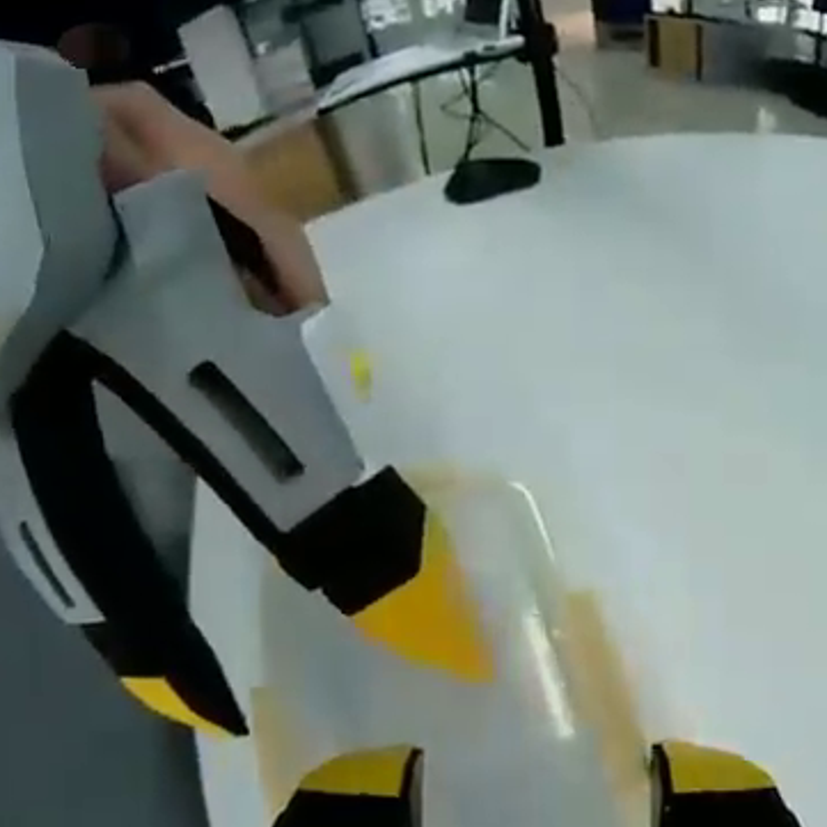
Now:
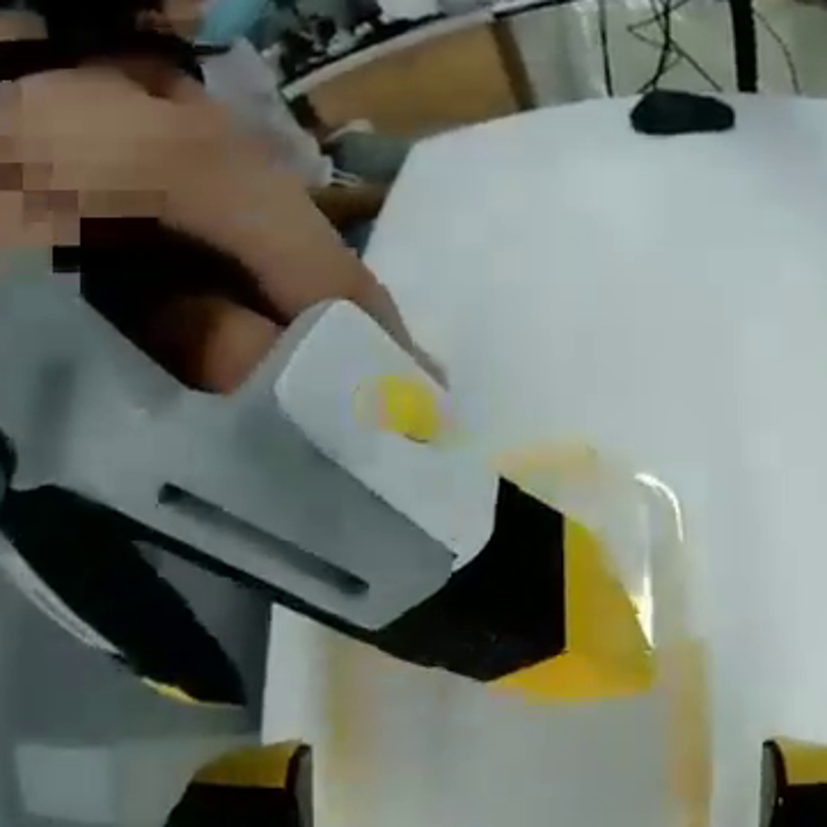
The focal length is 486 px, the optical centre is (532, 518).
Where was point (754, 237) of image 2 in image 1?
[570, 273]
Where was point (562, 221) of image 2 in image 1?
[396, 294]
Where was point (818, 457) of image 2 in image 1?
[659, 443]
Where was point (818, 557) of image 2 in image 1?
[681, 527]
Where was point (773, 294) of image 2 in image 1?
[593, 318]
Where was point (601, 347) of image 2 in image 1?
[445, 397]
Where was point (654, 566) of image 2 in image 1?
[530, 574]
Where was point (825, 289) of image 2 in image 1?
[641, 302]
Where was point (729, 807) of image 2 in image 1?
hidden
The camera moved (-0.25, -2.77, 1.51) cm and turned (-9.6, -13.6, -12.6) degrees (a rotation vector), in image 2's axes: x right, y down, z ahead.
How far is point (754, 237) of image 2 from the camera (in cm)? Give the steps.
Same point in image 1: (570, 273)
Lens distortion: too large to triangulate
Depth by eye ≈ 25.9 cm
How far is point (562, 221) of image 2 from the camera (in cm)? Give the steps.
Same point in image 1: (396, 294)
Lens distortion: too large to triangulate
Depth by eye ≈ 30.5 cm
